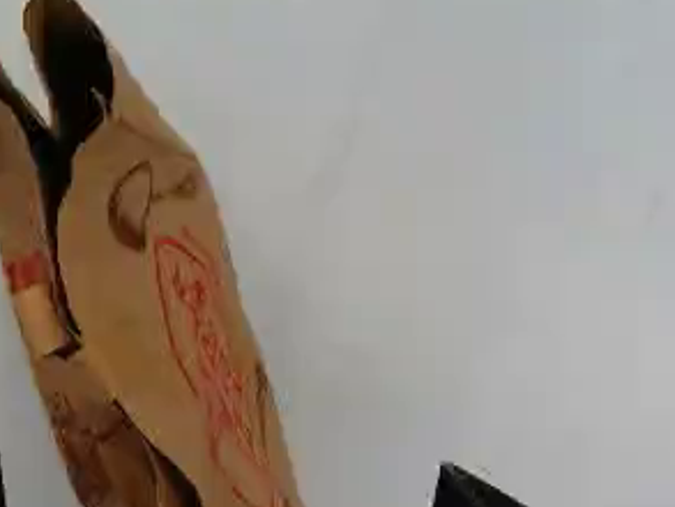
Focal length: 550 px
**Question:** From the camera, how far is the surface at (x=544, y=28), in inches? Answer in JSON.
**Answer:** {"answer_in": 26.0}

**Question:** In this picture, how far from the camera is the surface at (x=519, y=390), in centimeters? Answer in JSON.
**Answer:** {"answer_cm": 63.9}

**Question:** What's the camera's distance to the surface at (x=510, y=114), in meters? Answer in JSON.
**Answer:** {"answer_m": 0.640}

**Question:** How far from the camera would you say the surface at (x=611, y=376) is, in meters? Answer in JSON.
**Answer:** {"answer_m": 0.693}

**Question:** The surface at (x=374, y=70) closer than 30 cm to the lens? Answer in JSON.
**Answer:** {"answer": false}

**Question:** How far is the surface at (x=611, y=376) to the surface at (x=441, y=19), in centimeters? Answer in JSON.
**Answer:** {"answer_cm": 43.2}

